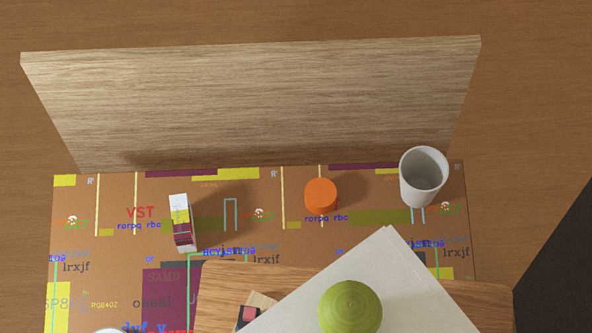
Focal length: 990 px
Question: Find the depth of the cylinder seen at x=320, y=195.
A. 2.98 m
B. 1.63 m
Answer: B

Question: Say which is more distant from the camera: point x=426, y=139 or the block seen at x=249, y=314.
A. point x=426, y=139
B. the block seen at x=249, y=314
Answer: A

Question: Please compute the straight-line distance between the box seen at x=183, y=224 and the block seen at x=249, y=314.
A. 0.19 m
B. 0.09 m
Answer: A

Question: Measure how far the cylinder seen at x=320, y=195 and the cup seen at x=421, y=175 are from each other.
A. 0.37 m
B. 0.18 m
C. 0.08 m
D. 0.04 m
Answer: B

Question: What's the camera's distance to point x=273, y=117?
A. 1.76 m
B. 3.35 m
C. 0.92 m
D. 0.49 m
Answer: A

